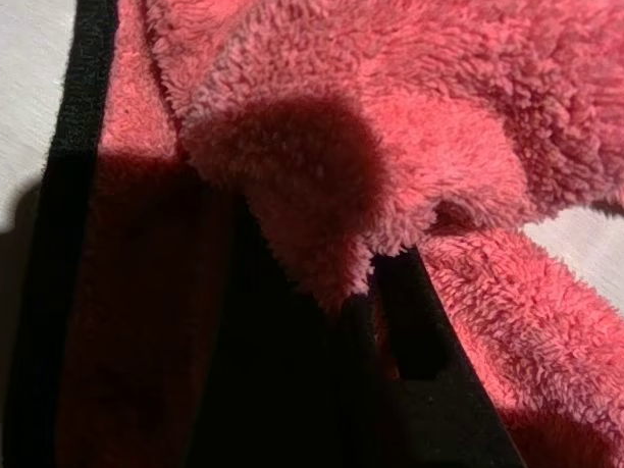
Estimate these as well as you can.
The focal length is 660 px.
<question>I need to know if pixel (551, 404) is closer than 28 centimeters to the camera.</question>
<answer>yes</answer>
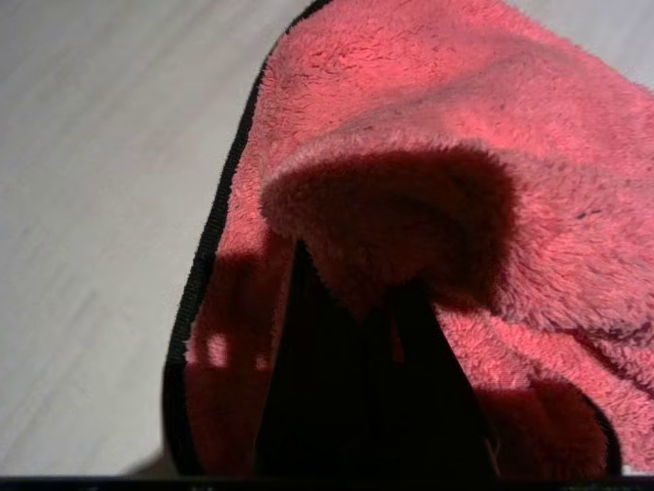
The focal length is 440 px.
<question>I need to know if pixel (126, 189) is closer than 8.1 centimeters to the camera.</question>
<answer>no</answer>
